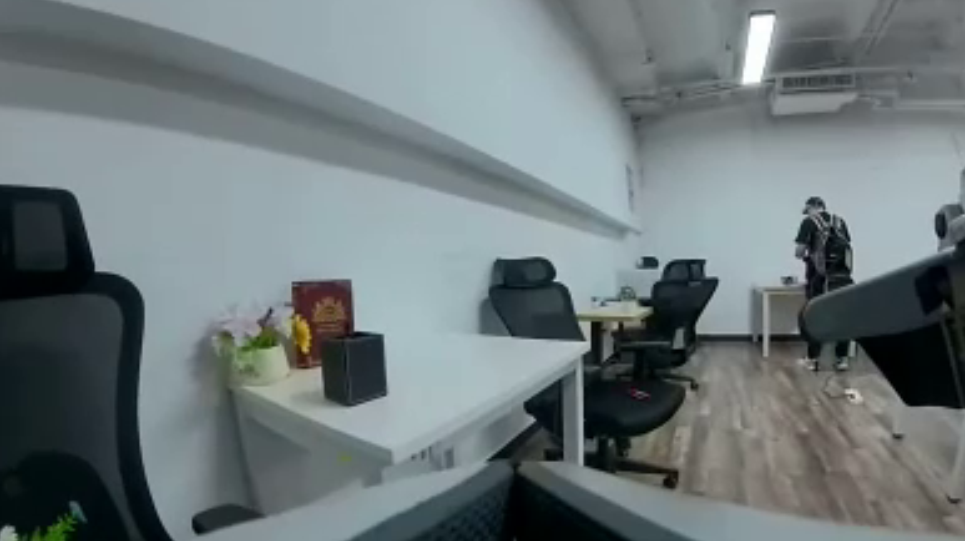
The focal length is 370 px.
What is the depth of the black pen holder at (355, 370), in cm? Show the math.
True span ≈ 11.4 cm
Edges: (322, 368), (385, 368)
Span in pixels = 385 - 322 = 63 px
Distance from the camera = focal length × true span / span in pixels = 370 × 11.4 / 63 = 67.0 cm
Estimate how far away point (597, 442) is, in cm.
158.2
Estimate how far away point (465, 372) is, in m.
0.830
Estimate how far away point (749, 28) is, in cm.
248.8
